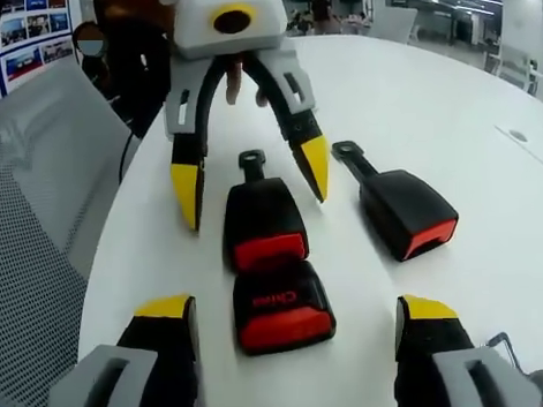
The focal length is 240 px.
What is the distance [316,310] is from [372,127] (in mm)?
271

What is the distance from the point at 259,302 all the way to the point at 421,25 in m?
6.38

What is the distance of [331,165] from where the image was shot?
0.25 meters

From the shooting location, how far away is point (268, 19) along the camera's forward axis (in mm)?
115

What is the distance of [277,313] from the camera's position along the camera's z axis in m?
0.11

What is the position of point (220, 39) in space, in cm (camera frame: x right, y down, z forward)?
(-3.2, -9.9, 12.2)

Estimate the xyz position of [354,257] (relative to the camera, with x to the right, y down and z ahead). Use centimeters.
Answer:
(5.9, 3.9, 16.5)

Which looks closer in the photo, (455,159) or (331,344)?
(331,344)

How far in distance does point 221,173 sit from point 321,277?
163mm

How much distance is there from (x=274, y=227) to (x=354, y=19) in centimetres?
553.5

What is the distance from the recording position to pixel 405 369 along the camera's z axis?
0.07 m

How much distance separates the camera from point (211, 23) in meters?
0.11

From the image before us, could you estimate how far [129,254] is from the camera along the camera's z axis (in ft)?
0.65

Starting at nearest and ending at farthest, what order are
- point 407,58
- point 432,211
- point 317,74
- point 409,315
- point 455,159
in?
point 409,315 < point 432,211 < point 455,159 < point 317,74 < point 407,58

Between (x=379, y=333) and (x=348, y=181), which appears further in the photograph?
(x=348, y=181)

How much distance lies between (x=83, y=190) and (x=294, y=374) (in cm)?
32.4

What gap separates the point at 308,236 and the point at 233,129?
228mm

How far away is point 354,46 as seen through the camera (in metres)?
0.90

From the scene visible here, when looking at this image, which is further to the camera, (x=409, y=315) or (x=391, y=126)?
(x=391, y=126)

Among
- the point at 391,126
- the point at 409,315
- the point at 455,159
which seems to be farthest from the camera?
the point at 391,126

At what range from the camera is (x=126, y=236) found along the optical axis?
216mm

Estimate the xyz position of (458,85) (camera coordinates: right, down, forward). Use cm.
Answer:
(48.5, -30.7, 44.3)

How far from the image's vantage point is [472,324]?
103 millimetres
